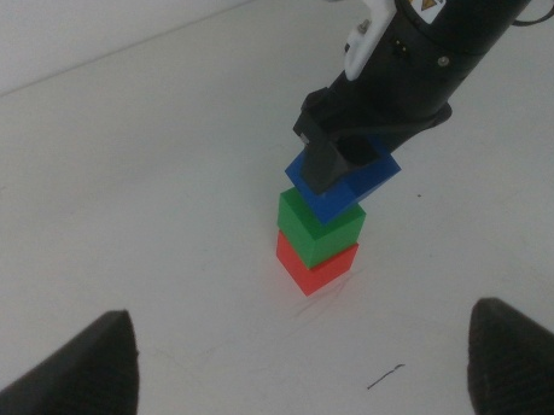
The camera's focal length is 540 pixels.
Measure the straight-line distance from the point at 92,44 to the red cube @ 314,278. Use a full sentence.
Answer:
The point at 92,44 and the red cube @ 314,278 sit about 37.4 cm from each other.
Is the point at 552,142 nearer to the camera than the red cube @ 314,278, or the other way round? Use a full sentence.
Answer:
When the red cube @ 314,278 and the point at 552,142 are compared by distance to the camera, the closer is the red cube @ 314,278.
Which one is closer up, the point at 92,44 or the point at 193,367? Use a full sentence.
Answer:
Weighing the point at 92,44 against the point at 193,367 for camera distance, the nearer is the point at 193,367.
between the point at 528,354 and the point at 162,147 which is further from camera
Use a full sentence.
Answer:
Of the two, the point at 528,354 and the point at 162,147, the farther is the point at 162,147.
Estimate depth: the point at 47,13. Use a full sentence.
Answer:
Along the camera's viewing axis, the point at 47,13 is 56.6 cm out.
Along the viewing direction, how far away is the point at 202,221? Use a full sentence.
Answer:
Measured from the camera, the point at 202,221 is 54.5 cm away.
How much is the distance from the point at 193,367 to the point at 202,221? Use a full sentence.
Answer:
The point at 193,367 and the point at 202,221 are 14.5 cm apart.
